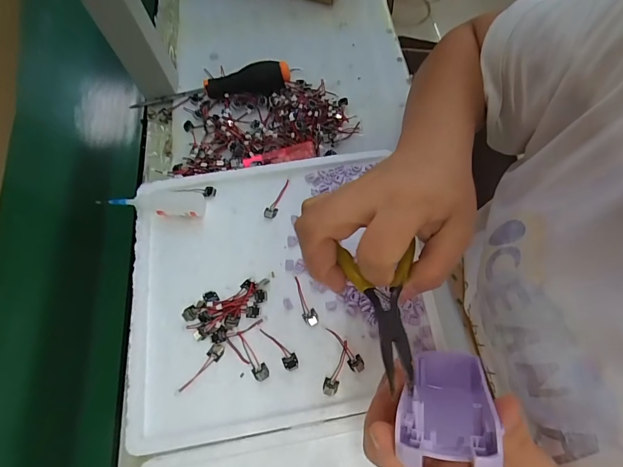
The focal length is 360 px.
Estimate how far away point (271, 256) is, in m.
0.327
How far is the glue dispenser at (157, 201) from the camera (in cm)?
36.0
